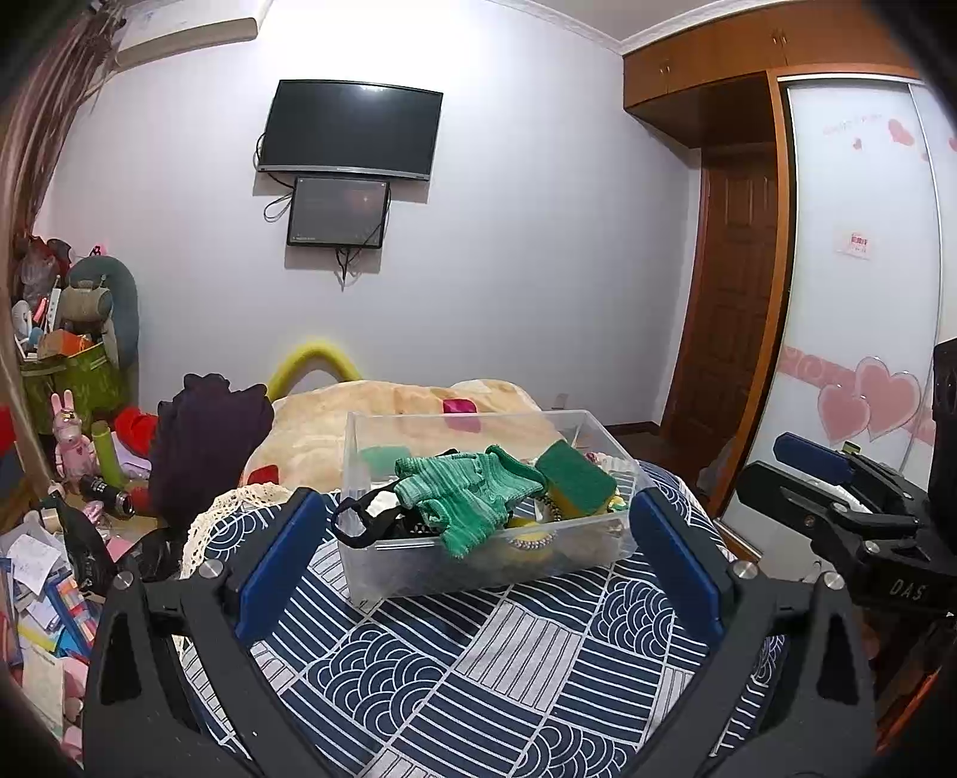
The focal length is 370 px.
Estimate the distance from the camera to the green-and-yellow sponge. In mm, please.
Depth: 269 millimeters.
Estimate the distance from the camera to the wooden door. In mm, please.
Depth: 1759 millimeters.
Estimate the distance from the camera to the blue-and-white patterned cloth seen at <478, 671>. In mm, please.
Depth: 197 millimeters.
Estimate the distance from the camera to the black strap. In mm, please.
Depth: 217 millimeters.
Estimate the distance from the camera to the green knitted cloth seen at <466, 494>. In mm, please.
Depth: 226 millimeters.
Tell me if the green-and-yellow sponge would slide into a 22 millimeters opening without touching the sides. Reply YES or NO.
NO.
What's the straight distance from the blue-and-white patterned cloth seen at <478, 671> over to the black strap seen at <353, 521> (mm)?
Roughly 136 millimeters in a straight line.
